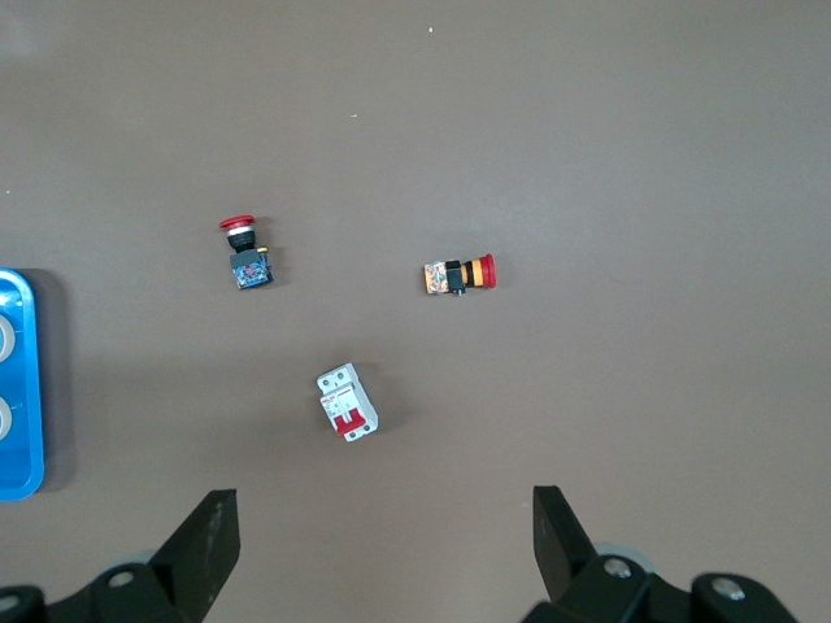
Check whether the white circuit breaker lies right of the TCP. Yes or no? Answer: No.
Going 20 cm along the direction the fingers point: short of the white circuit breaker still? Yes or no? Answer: Yes.
